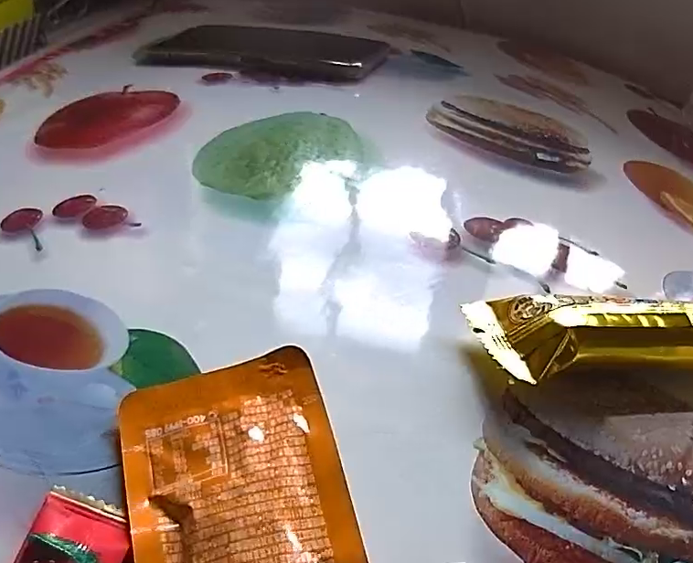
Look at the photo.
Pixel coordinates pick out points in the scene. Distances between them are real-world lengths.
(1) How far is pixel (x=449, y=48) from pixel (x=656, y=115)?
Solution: 169mm
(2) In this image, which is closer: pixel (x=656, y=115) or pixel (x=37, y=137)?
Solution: Pixel (x=37, y=137)
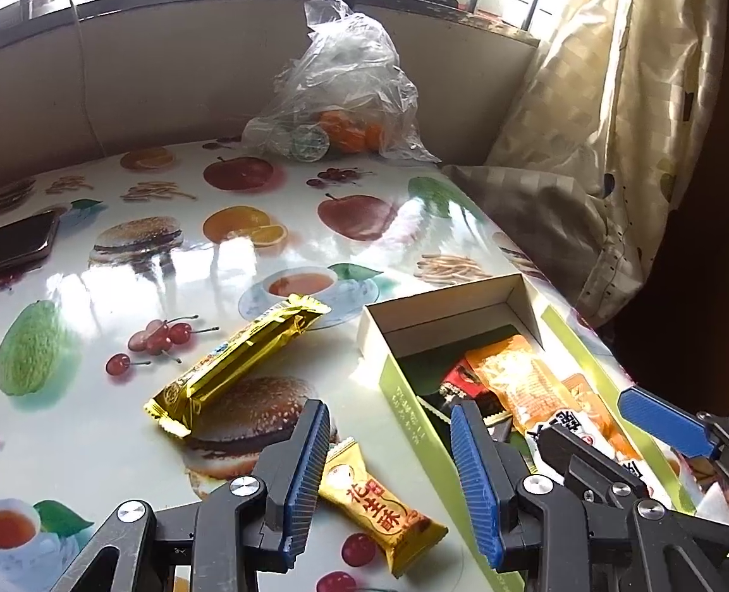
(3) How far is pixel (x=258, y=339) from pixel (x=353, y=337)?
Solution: 72mm
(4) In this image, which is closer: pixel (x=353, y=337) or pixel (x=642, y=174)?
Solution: Pixel (x=353, y=337)
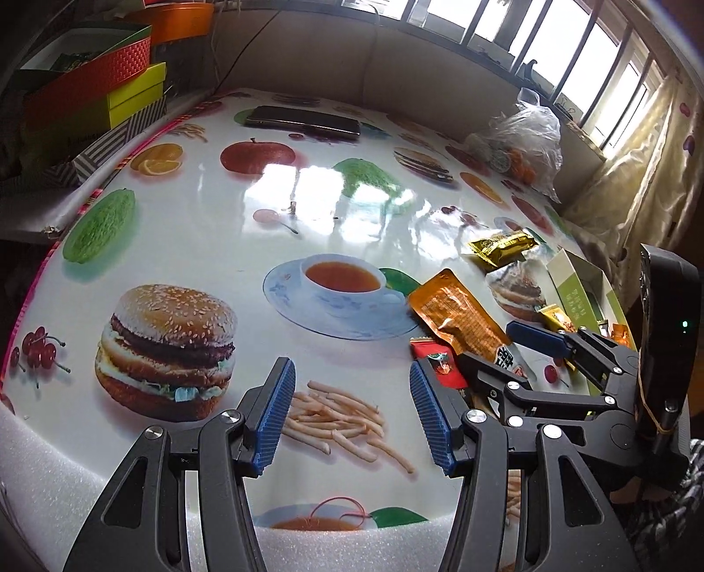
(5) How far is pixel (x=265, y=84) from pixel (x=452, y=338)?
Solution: 576mm
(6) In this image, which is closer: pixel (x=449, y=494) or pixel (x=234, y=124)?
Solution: Pixel (x=449, y=494)
